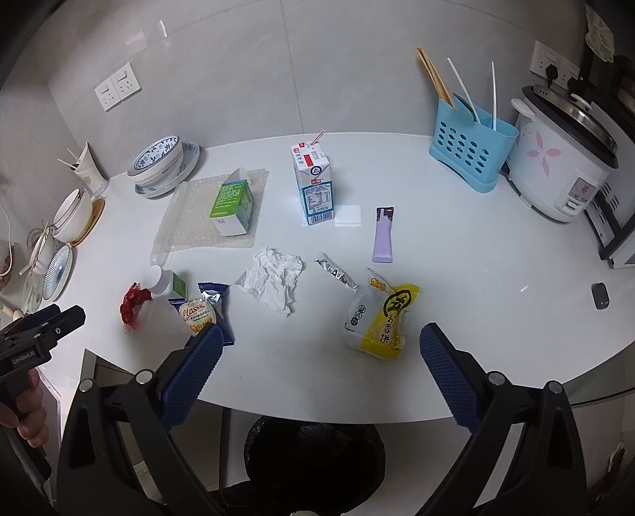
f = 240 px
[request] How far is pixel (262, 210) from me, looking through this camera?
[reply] about 40.1 centimeters
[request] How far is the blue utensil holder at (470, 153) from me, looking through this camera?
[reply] about 35.3 centimeters
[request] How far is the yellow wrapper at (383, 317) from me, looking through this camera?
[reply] about 27.5 centimeters
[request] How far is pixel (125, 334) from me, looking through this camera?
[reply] about 30.1 centimeters
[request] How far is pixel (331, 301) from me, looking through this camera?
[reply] about 30.7 centimeters
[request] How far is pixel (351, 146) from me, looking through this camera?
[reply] about 47.8 centimeters
